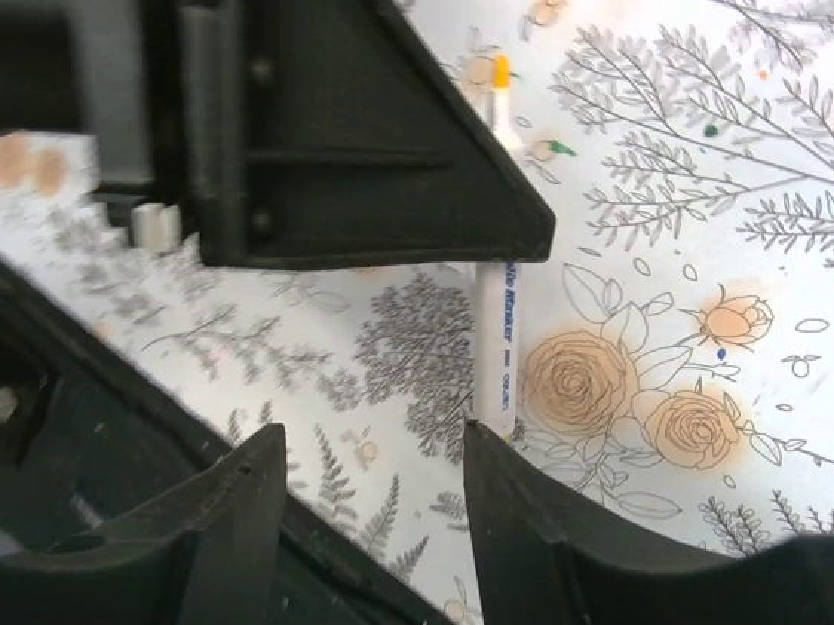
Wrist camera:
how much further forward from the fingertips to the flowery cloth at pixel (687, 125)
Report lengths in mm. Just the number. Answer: 110
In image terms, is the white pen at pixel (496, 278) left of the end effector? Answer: No.
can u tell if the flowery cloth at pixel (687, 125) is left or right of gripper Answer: right
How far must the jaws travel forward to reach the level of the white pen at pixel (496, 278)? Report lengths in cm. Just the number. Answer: 3.6
